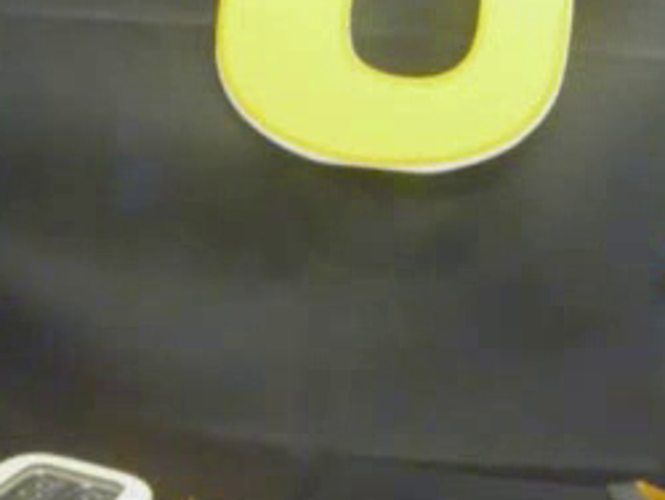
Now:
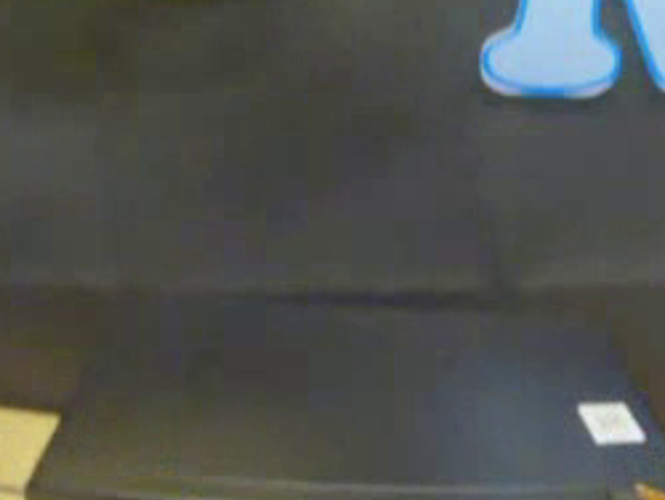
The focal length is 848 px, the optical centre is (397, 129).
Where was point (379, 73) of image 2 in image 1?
[573, 268]
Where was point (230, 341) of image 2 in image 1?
out of view
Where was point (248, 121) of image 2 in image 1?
[452, 303]
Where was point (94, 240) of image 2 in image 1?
[292, 401]
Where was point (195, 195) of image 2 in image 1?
[394, 368]
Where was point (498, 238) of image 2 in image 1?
out of view
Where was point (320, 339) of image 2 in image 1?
out of view
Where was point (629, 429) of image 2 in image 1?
out of view
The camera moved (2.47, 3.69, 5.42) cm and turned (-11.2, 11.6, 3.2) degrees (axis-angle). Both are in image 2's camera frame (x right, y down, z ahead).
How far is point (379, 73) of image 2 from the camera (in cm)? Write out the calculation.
Match in image 1: (573, 268)
Lens distortion: too large to triangulate
Estimated depth ≈ 67.4 cm
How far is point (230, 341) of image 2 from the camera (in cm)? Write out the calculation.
Match in image 1: out of view, so can't triangulate
Estimated depth ≈ 54.2 cm
